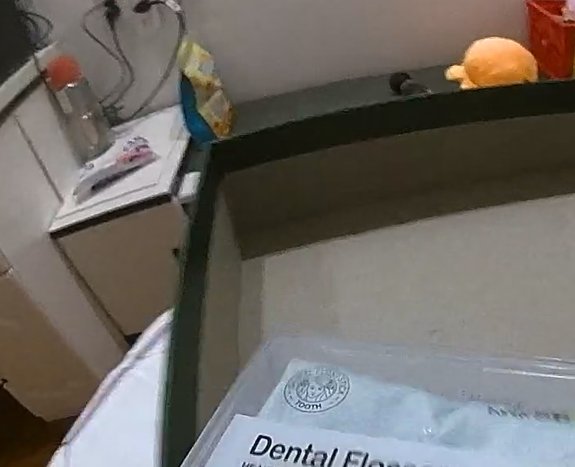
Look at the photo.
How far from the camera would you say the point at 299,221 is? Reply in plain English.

The distance between the lens and the point at 299,221 is 242 millimetres.

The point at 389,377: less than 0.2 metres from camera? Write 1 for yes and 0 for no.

1

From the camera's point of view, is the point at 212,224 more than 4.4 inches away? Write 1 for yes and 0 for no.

1

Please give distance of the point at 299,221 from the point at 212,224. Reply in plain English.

A string stretched from the point at 299,221 to the point at 212,224 would measure 51 millimetres.

